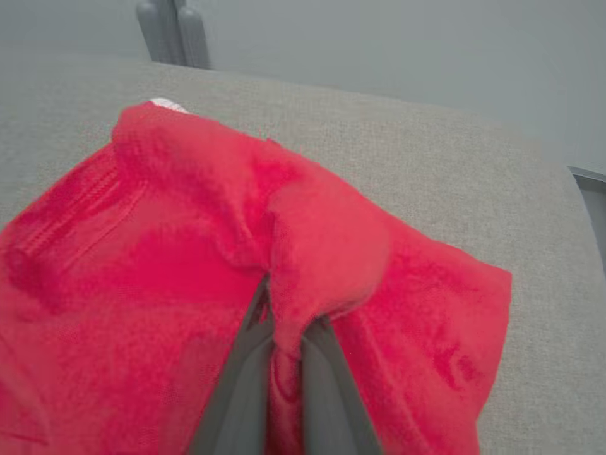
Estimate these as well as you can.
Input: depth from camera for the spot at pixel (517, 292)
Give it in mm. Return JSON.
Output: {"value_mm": 221}
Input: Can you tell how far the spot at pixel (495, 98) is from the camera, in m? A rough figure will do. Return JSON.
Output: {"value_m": 0.59}
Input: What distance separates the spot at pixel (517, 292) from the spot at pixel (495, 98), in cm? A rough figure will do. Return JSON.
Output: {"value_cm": 50}
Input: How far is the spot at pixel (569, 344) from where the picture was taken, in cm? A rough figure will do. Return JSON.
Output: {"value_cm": 21}
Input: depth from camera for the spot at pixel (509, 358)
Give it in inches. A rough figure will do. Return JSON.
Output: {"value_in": 8}
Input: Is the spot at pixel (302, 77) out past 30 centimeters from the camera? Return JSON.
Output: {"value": true}
